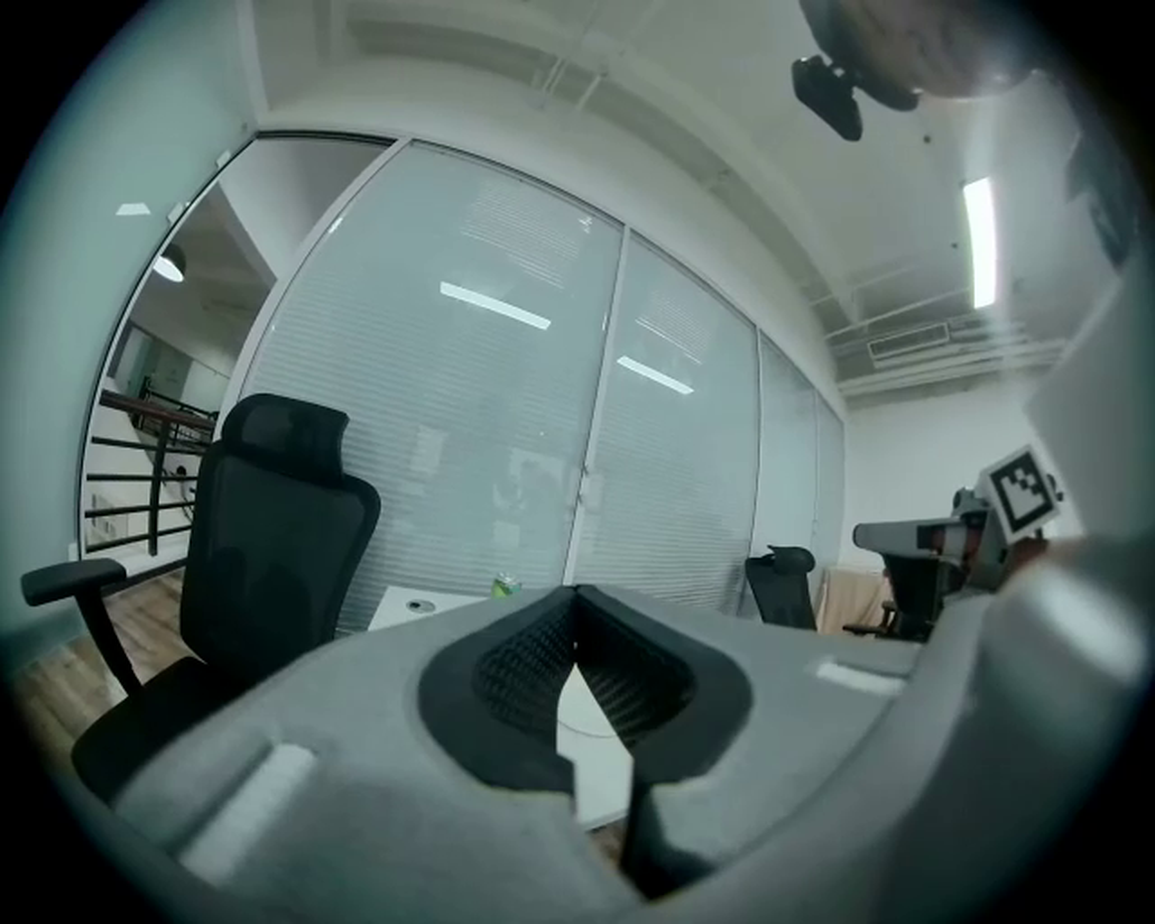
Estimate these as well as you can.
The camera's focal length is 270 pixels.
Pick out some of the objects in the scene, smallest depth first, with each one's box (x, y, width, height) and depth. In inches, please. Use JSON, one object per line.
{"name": "green object", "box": [491, 572, 31, 27], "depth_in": 21.7}
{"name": "black mesh office chair", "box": [745, 547, 71, 83], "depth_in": 46.1}

